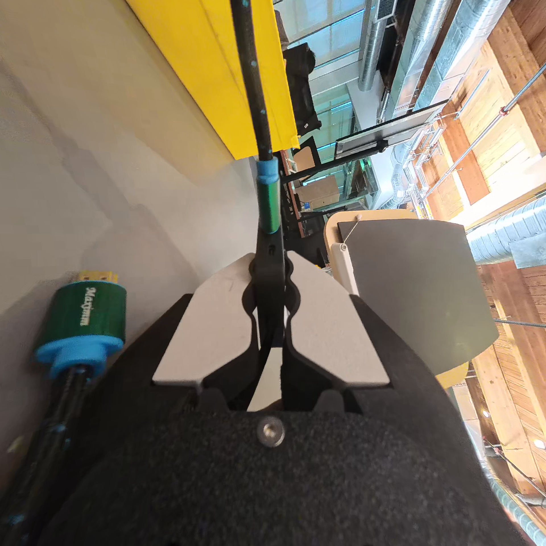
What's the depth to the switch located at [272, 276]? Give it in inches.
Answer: approximately 3.9 inches
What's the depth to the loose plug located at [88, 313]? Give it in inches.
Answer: approximately 2.8 inches
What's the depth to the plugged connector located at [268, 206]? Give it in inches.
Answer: approximately 4.3 inches
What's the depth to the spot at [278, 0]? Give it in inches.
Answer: approximately 120.8 inches
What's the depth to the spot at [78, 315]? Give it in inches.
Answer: approximately 2.8 inches
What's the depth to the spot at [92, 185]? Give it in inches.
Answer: approximately 4.1 inches
